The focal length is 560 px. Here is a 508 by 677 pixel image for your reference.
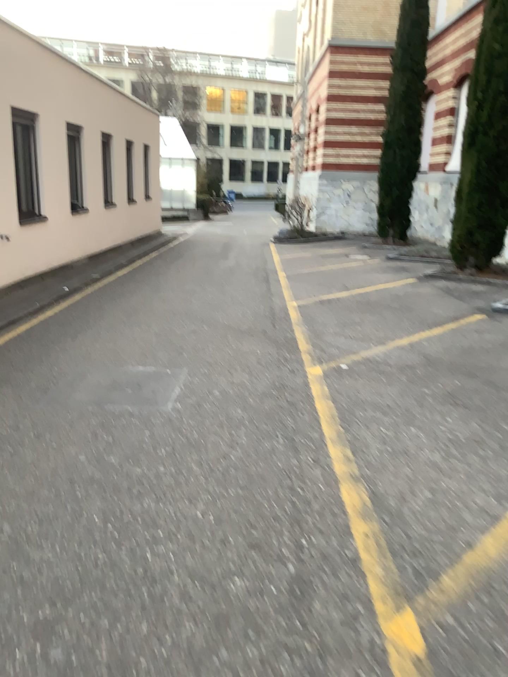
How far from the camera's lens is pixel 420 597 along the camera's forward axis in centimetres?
224

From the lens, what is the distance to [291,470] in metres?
3.26

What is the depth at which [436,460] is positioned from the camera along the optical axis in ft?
11.2

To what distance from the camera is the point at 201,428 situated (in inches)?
150

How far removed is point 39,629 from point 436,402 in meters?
3.27

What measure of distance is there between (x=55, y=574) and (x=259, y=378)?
266 cm

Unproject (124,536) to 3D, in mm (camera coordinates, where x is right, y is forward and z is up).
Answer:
(-600, 2613, -960)

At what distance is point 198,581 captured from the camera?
7.59ft

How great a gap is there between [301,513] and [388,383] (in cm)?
222

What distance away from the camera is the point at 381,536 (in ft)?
8.66

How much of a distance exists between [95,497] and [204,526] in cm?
64

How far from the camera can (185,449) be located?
3498mm

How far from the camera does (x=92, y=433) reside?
3.70 meters

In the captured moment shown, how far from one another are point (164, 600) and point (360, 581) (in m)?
0.80

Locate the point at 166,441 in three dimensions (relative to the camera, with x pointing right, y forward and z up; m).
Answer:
(-0.55, 3.61, -0.71)

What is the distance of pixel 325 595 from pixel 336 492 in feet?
2.73

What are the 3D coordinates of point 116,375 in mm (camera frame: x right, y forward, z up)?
(-1177, 4832, -384)

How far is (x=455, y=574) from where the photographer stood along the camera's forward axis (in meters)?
2.38
